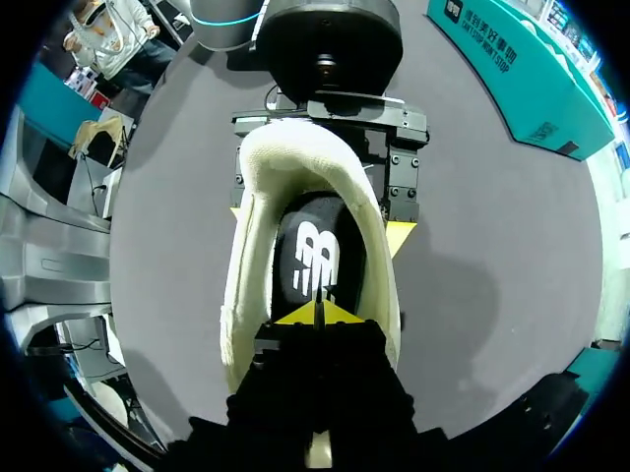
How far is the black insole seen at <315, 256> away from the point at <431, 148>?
Measured in 3D, the distance from the black insole seen at <315, 256> to the point at <431, 148> is 158 mm.
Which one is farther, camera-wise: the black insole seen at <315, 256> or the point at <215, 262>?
Of the black insole seen at <315, 256> and the point at <215, 262>, the one sitting further away is the point at <215, 262>.
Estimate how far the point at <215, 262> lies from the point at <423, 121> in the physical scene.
The point at <423, 121> and the point at <215, 262> are 210 mm apart.
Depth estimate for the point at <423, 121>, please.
The point at <423, 121> is at a depth of 107 mm.
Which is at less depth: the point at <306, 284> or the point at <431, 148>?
Looking at the point at <306, 284> and the point at <431, 148>, what sits nearer the lens is the point at <306, 284>.
